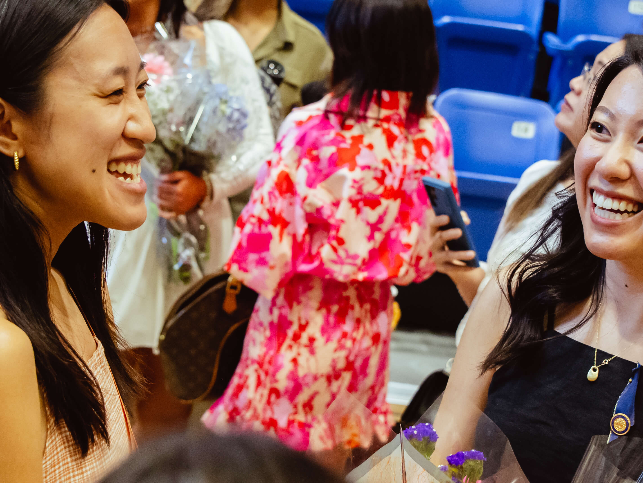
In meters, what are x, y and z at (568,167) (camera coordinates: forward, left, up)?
(2.14, -0.65, 0.19)

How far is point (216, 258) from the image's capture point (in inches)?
114

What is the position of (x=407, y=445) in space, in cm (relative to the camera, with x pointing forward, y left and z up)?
(104, -11, -26)

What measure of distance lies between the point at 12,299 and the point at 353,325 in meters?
1.67

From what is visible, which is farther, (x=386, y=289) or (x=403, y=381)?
(x=403, y=381)

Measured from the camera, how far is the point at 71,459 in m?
1.09

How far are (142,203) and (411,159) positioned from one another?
1.37 metres

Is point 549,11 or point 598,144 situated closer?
point 598,144

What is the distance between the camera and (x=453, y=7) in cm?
487

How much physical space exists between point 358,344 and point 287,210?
0.50m

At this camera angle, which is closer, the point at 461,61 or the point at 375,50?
the point at 375,50

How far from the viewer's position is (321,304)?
2.63 meters

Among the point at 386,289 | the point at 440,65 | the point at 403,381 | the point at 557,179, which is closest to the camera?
the point at 557,179

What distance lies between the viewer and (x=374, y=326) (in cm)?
271

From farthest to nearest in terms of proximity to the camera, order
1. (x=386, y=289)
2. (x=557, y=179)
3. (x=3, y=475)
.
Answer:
(x=386, y=289), (x=557, y=179), (x=3, y=475)

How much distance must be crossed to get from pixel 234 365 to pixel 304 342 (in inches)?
11.9

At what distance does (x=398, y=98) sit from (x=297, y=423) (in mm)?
1084

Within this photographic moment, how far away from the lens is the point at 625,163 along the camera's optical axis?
4.39 ft

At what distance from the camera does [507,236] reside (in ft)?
7.15

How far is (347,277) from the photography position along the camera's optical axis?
2.50 m

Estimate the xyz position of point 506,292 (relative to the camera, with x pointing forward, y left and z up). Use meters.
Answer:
(1.56, -0.36, -0.10)

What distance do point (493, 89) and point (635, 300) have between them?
3.57m

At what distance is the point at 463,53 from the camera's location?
469 cm
